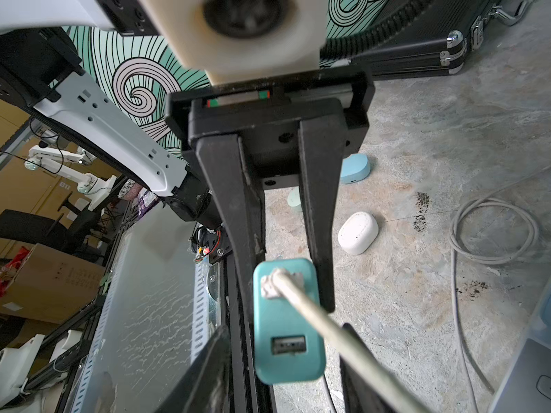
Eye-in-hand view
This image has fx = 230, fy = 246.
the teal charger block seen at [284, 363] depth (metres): 0.082
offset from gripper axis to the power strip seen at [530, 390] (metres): right: 0.185, down: 0.103
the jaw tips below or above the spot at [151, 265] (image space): below
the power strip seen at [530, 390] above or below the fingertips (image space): below
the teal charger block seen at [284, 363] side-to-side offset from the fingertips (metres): right: 0.002
